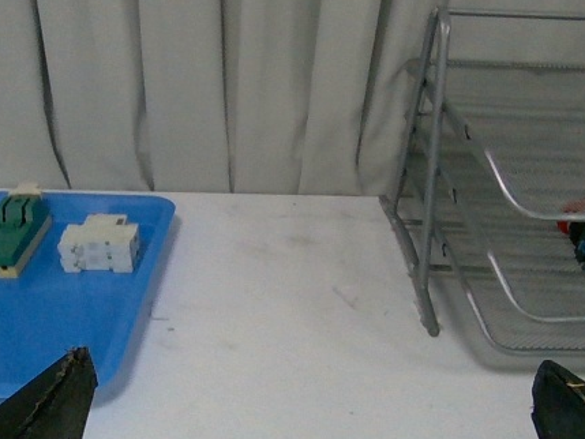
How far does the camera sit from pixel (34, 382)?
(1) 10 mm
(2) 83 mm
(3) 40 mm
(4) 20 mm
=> 2
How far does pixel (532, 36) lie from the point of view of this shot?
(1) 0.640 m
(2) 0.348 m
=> 1
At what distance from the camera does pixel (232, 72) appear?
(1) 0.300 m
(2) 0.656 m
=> 2
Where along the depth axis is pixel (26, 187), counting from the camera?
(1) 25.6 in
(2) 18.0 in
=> 1
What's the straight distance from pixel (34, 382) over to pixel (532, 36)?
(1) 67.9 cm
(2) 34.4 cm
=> 1
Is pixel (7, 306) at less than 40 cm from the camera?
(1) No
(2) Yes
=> 1
